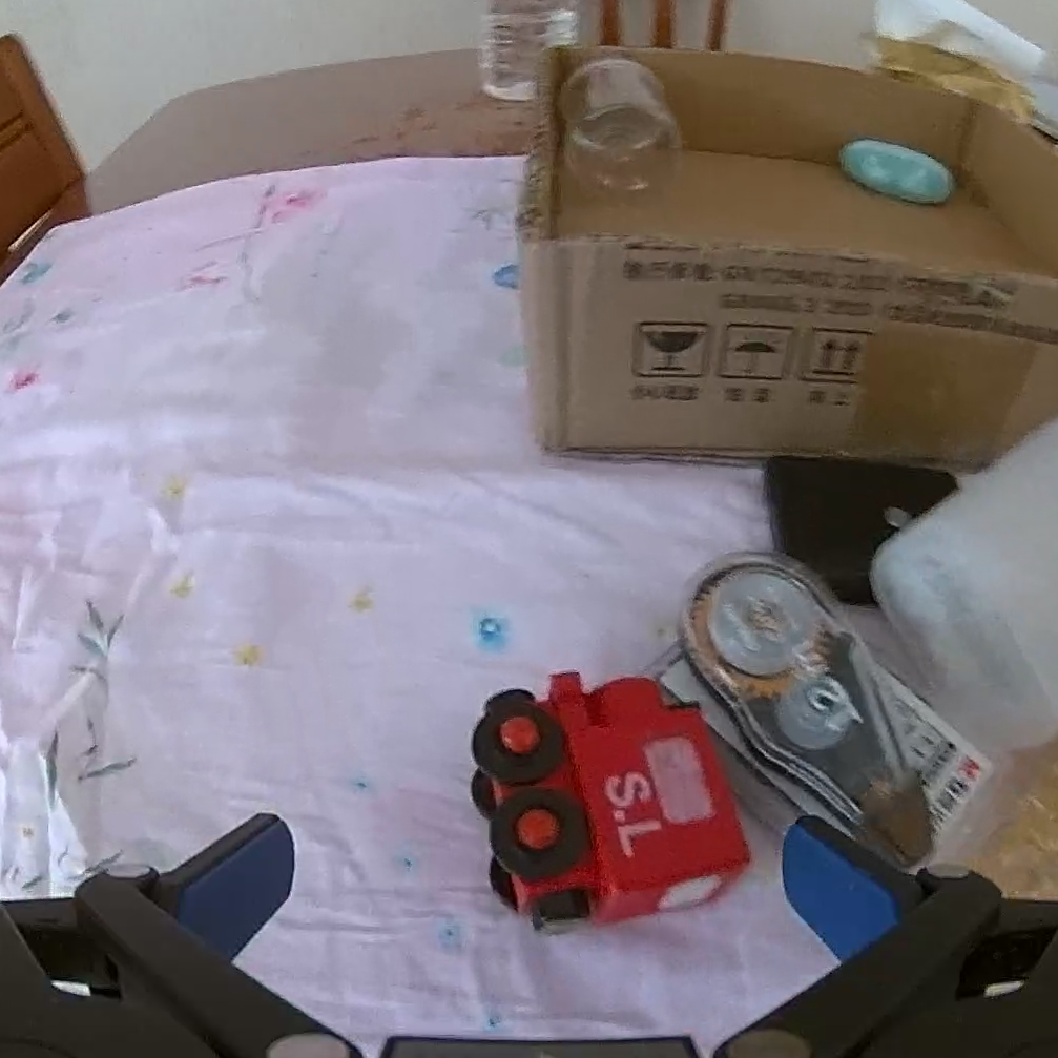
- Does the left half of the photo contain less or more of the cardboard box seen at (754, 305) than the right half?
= less
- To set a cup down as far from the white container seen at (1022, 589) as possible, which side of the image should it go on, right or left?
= left
